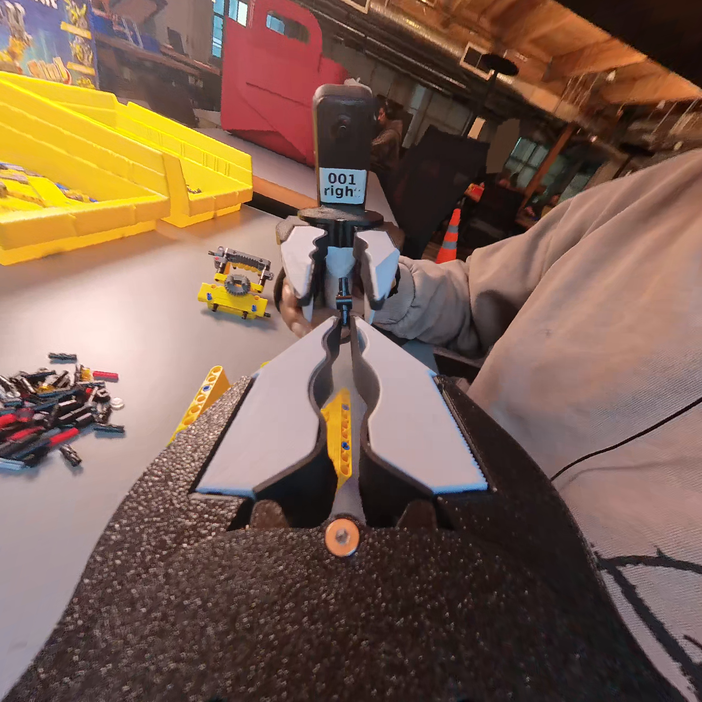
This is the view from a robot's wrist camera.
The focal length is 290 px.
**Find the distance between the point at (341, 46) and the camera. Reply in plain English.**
The distance between the lens and the point at (341, 46) is 4.946 m.

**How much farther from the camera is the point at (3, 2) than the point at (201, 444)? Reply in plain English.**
The range offset of the point at (3, 2) beyond the point at (201, 444) is 0.317 m.

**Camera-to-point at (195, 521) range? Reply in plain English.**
The distance between the lens and the point at (195, 521) is 0.058 m.

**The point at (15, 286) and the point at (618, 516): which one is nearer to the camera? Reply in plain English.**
Comparing the point at (15, 286) with the point at (618, 516), the nearer to the camera is the point at (618, 516).

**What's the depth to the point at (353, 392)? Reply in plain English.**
Seen from the camera, the point at (353, 392) lies at a depth of 0.315 m.

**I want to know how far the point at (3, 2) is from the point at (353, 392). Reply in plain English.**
distance from the point at (3, 2) to the point at (353, 392) is roughly 0.690 m

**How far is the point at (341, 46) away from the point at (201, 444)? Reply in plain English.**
The distance of the point at (341, 46) from the point at (201, 444) is about 7.076 m.

